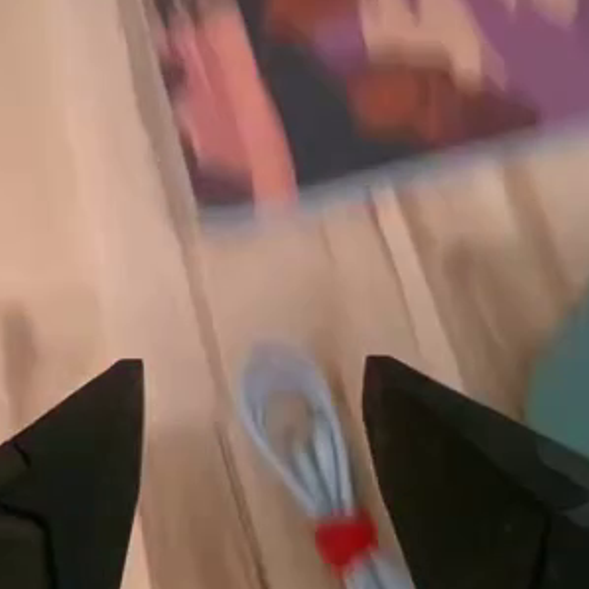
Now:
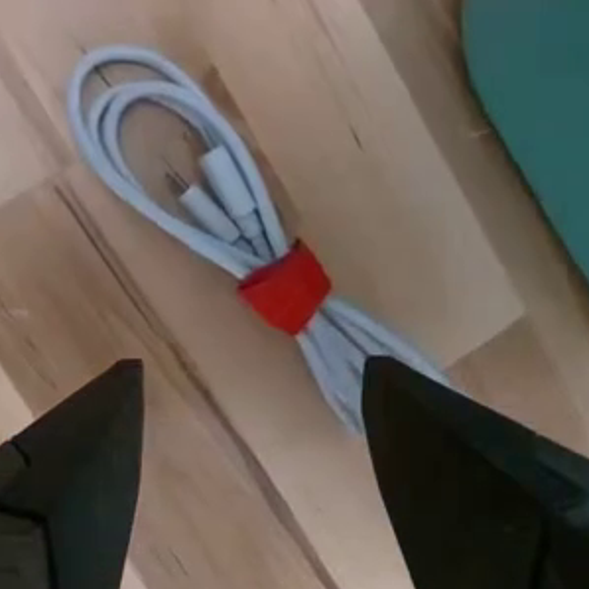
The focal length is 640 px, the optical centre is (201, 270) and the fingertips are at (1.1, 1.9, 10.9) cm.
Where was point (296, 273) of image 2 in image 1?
[355, 533]
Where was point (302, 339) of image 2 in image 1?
[349, 585]
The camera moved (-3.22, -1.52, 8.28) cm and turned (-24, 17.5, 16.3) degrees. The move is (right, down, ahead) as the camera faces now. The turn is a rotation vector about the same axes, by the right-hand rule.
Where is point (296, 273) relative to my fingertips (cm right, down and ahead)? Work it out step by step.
In image 1: (355, 533)
Lens distortion: small
Corrected for the turn = (355, 533) rotated by (24, -17.5, -16.3) degrees = (177, 228)
Disparity in x = 177 − 296 = -119 px
Pixels from centre = 177 − 201 = -24 px
Depth = (focal length × move right − pixels from centre × move ahead) ÷ disparity = (640 × (-3.22) − (-24) × 8.28) ÷ (-119) = (-2060.8 − (-198.72)) ÷ (-119) = -1862.08 ÷ (-119) = 15.6 cm
Right of the camera = (x − centre x) × depth ÷ focal length = (296 − 201) × 15.6 ÷ 640 = 2.3 cm
Down from the camera = (y − centre y) × depth ÷ focal length = (273 − 270) × 15.6 ÷ 640 = 0.1 cm
From the fingertips = (right, down, depth) − fingertips = (2.3, 0.1, 15.6) − (1.1, 1.9, 10.9) = (1.2, -1.8, 4.7) cm
If I closed now, would that point be between the fingertips? no
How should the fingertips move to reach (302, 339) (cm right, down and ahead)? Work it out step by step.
In image 1: (349, 585)
Lens distortion: small
Corrected for the turn = (349, 585) rotated by (24, -17.5, -16.3) degrees = (183, 271)
Disparity in x = 183 − 302 = -119 px
Pixels from centre = 183 − 201 = -18 px
Depth = (focal length × move right − pixels from centre × move ahead) ÷ disparity = (640 × (-3.22) − (-18) × 8.28) ÷ (-119) = (-2060.8 − (-149.04)) ÷ (-119) = -1911.76 ÷ (-119) = 16.1 cm
Right of the camera = (x − centre x) × depth ÷ focal length = (302 − 201) × 16.1 ÷ 640 = 2.5 cm
Down from the camera = (y − centre y) × depth ÷ focal length = (339 − 270) × 16.1 ÷ 640 = 1.7 cm
From the fingertips = (right, down, depth) − fingertips = (2.5, 1.7, 16.1) − (1.1, 1.9, 10.9) = (1.4, -0.2, 5.2) cm
If I closed now, would that point be between the fingertips? no
